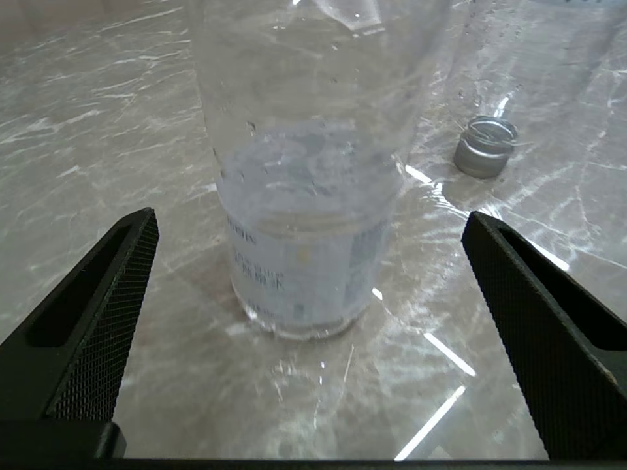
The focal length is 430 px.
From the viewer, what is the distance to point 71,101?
1.141ft

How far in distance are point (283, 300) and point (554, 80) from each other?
34.9 centimetres

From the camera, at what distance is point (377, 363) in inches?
7.78

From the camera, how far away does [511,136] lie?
0.903 feet

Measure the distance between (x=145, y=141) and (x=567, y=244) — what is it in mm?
288

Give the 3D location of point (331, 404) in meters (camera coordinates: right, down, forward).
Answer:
(0.008, 0.073, 0.182)

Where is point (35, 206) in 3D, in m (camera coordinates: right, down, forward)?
(-0.180, -0.019, 0.258)

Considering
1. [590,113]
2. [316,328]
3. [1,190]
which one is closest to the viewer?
[316,328]

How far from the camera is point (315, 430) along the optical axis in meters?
0.17

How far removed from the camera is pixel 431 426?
0.588 ft

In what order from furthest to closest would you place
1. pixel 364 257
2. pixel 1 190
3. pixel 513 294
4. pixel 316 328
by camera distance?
pixel 1 190 → pixel 316 328 → pixel 364 257 → pixel 513 294

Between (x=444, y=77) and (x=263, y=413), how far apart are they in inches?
13.06

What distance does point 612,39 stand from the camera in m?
0.44

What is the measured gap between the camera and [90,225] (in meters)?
0.25

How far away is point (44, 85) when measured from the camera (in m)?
0.36

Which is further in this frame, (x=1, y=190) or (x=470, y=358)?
(x=1, y=190)

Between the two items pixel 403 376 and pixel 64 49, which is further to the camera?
pixel 64 49

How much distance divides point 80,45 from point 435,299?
0.42 meters

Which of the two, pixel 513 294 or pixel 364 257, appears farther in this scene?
pixel 364 257

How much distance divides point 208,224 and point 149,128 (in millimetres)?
123

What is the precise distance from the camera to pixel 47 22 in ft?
1.26

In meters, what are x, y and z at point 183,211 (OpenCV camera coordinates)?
(-0.082, -0.015, 0.260)
